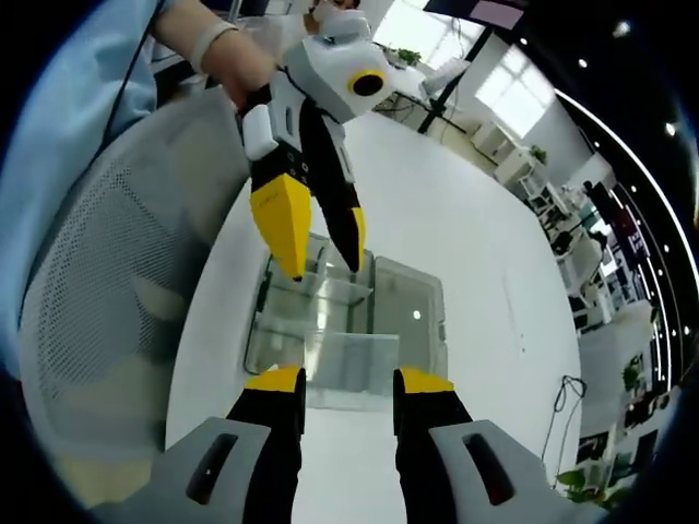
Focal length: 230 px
Input: From where this photo was taken, how far away is the surface at <403, 242>, in cm?
Output: 37.8 centimetres
Input: whether the surface at <222, 137> is farther from the viewer than the surface at <249, 120>
Write 1 for yes and 0 for no.
Output: 1
Input: What's the distance to the surface at <285, 325> from the camera position, in cm?
Output: 24.4 centimetres
Input: Now find how far the surface at <252, 302> is from the surface at <249, 120>. (Unit: cm)
Output: 19.8 centimetres
Input: If I'm looking through this camera, how far away is the surface at <251, 286>, in cm?
Output: 25.1 centimetres
Input: Please report the distance between the lens and the surface at <252, 302>. (Unit: cm)
Output: 24.3 centimetres
Input: Need depth of the surface at <166, 237> from the camera. (Unit: cm)
Output: 21.4 centimetres
